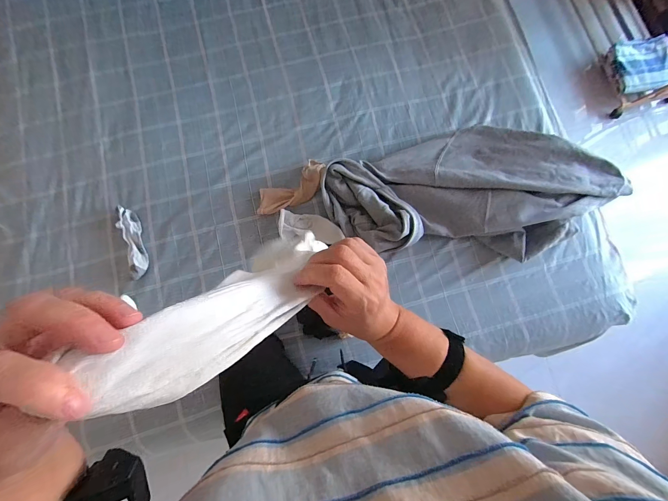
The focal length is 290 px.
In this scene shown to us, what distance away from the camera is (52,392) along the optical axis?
5.31 inches

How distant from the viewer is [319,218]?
0.803 meters

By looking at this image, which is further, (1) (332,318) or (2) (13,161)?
(2) (13,161)

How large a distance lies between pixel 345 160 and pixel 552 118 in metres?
0.701

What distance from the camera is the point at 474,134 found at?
84.6 centimetres

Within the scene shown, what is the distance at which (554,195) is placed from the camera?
0.767 meters

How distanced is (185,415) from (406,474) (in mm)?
727

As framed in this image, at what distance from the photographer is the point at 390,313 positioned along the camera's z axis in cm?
30.8

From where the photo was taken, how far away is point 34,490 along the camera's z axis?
0.198m

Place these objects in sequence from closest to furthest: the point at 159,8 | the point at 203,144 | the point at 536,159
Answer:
the point at 536,159 < the point at 203,144 < the point at 159,8

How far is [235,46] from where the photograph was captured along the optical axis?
96.7cm

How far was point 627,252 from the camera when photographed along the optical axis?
175.3 cm

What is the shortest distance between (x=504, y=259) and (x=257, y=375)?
2.389ft

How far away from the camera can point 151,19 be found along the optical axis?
0.983 m

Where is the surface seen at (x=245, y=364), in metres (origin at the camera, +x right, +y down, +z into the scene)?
(-0.212, 0.273, 0.689)

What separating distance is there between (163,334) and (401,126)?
0.906 metres

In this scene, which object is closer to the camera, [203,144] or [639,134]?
[203,144]

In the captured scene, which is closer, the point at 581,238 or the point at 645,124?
the point at 581,238

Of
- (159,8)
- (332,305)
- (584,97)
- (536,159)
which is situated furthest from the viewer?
(584,97)

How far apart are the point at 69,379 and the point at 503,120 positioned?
1.124 metres

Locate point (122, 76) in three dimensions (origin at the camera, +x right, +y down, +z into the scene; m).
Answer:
(-0.683, -0.561, 0.932)

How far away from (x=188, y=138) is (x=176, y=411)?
0.769 meters

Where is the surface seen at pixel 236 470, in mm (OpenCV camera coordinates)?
(-78, 177, 232)
